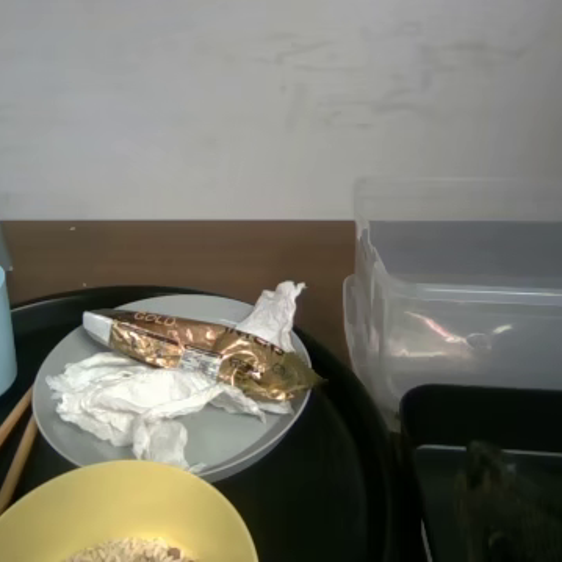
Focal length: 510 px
Query: Tell me the along-axis distance from the gripper's tips to the yellow bowl at pixel column 124, row 498. (in cm)
Result: Approximately 11.1 centimetres.
Query: State the lateral offset of the yellow bowl at pixel column 124, row 498 with respect to the gripper tips. (in cm)
Result: Left: 4.4 centimetres.
Query: Self-check: in my camera frame, up or down to aim at the yellow bowl at pixel column 124, row 498?
Result: Down.
